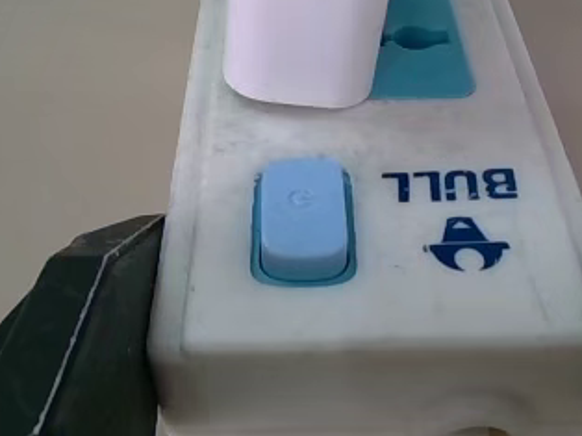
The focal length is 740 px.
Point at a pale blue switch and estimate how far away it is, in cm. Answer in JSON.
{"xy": [301, 192], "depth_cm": 9.0}
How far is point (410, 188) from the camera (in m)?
0.098
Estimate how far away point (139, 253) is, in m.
0.084
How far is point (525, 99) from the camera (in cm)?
11.0
